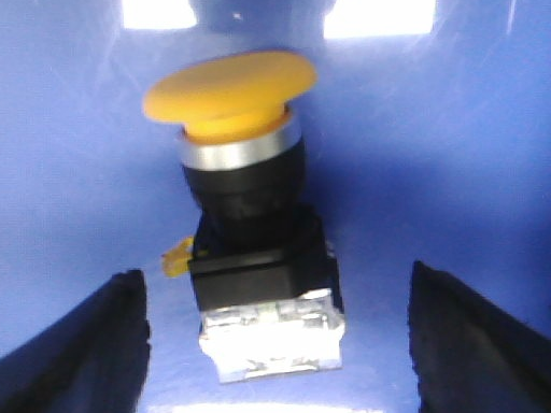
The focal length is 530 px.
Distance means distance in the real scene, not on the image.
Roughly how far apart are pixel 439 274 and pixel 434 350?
1.6 centimetres

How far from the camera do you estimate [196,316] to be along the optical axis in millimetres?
158

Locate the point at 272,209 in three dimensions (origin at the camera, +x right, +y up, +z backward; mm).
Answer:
(-1, -1, -118)

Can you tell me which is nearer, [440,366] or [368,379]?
[440,366]

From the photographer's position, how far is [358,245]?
14.5 cm

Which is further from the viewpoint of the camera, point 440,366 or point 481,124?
point 481,124

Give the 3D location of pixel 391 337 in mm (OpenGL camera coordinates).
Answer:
(34, -38, -157)

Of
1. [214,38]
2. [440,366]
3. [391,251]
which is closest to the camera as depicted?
[440,366]

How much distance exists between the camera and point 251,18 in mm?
121

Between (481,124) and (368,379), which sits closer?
(481,124)

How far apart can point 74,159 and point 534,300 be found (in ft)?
0.43

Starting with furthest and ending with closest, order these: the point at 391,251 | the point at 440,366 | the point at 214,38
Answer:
1. the point at 391,251
2. the point at 214,38
3. the point at 440,366

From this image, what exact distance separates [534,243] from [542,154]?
25 mm

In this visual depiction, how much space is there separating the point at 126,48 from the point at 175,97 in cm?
2.1

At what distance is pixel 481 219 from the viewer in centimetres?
14.1

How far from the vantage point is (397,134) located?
5.20 inches

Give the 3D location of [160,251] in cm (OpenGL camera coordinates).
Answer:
(-3.2, -1.2, -14.9)

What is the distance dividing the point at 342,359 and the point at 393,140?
0.07m

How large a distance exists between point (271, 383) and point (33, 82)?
0.355ft

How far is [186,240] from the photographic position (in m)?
0.13

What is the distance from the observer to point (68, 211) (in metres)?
0.14

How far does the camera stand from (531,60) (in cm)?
12.3

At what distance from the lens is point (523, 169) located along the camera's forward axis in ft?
0.44
